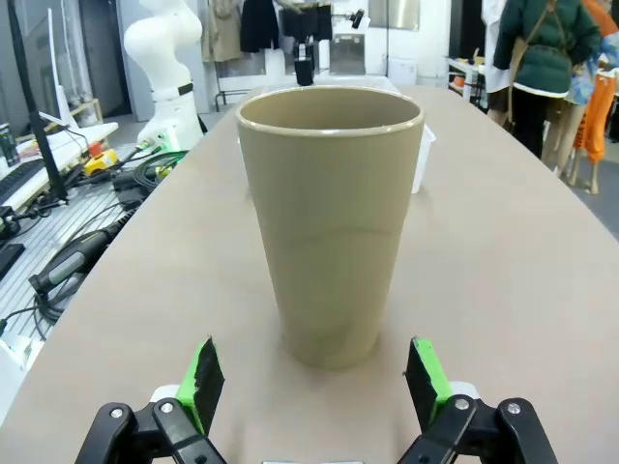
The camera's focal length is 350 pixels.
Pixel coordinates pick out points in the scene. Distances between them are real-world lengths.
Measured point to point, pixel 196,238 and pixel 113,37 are 16.3 feet apart.
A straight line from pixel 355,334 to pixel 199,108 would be 13.0 feet long.
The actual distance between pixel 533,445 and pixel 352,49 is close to 13.4 feet.
